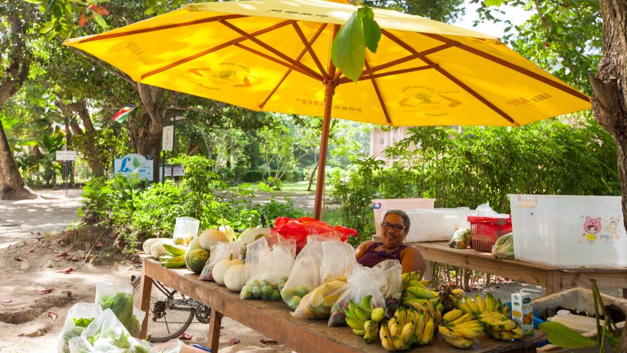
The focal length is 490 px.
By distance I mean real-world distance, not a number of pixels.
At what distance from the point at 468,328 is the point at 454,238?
267cm

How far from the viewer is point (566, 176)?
6941mm

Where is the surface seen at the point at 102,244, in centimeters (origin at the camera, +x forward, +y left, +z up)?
(808, 345, -111)

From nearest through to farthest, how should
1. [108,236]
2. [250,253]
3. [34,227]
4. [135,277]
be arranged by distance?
1. [250,253]
2. [135,277]
3. [108,236]
4. [34,227]

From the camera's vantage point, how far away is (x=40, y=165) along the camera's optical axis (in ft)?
101

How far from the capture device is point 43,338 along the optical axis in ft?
16.1

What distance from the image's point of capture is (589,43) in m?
9.41

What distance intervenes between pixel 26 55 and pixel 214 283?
13682 millimetres

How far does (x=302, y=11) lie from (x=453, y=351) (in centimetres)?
168

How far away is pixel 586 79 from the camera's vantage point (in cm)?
769

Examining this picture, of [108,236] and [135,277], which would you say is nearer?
[135,277]

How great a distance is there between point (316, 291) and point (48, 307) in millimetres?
4806

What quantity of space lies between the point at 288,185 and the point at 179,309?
38.1 meters

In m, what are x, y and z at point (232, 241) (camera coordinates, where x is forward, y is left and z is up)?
(3.62, 0.59, -0.47)

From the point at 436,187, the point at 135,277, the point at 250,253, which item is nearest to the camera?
the point at 250,253

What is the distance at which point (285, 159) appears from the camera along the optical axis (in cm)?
3098

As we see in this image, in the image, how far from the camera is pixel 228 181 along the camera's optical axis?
3353 cm

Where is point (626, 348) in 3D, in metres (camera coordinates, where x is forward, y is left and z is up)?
(1.98, -1.25, -0.69)

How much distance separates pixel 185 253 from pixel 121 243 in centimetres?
504

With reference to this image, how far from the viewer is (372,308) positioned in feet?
7.12

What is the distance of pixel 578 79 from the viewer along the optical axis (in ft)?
24.6

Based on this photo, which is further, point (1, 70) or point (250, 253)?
point (1, 70)

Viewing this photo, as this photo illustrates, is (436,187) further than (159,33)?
Yes
